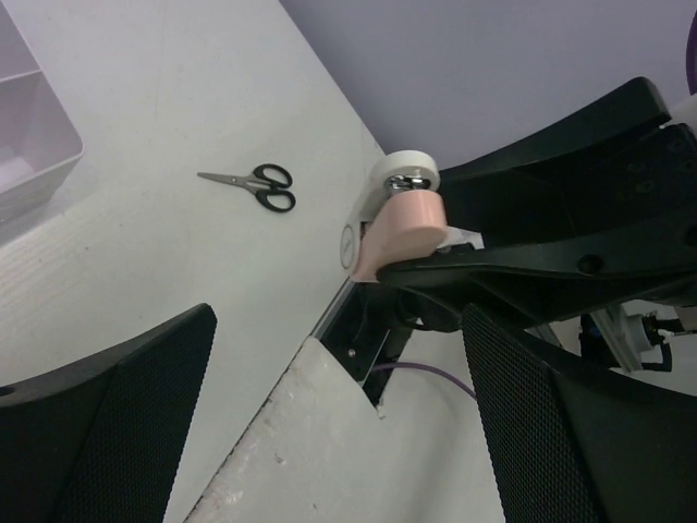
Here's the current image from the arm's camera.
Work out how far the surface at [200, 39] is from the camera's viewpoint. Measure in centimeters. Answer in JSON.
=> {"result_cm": 47.7}
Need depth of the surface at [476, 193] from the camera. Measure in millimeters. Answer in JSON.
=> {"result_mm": 196}
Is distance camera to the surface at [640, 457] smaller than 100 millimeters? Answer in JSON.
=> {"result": true}
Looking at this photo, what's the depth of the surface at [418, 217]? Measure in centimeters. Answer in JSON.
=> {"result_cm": 15.2}
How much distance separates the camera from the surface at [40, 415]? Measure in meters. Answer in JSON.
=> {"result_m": 0.071}
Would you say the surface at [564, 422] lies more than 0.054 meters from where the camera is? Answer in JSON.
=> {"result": true}
